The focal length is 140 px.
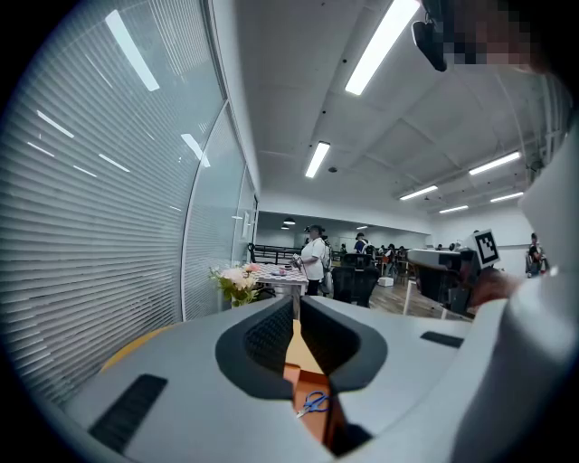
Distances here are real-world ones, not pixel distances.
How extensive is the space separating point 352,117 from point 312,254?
2.83m

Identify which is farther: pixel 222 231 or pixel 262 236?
pixel 262 236

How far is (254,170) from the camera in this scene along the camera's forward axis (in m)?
2.66

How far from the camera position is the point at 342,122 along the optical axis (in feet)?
7.70

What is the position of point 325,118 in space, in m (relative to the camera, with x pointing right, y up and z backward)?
(0.699, 2.329, -2.310)

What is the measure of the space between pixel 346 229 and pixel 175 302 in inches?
210.62

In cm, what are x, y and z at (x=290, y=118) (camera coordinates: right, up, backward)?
(-1.0, 223.2, -225.6)

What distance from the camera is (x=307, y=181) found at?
4.33 meters

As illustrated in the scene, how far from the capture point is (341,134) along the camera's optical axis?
2.69 meters

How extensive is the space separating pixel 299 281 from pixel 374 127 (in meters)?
3.42

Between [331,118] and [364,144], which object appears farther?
[364,144]

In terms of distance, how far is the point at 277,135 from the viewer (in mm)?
2766

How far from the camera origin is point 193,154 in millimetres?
687

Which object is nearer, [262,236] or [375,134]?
[375,134]

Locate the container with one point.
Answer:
(294,373)

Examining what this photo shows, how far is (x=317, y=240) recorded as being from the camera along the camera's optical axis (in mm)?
2180

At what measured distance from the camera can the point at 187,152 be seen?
63.2 centimetres

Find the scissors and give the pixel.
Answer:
(314, 404)

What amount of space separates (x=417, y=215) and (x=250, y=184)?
6.66 m
